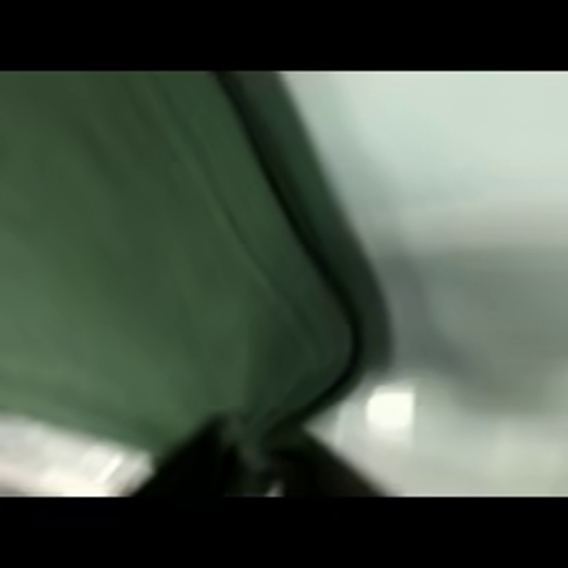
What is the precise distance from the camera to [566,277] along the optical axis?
4.74 inches

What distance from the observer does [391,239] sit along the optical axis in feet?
0.428

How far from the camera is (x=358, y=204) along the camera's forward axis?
12.7 cm

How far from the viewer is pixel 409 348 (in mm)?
150

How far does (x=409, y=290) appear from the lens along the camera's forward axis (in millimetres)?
139

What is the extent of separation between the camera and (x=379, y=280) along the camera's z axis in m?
0.138

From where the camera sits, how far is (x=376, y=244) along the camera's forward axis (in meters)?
0.132
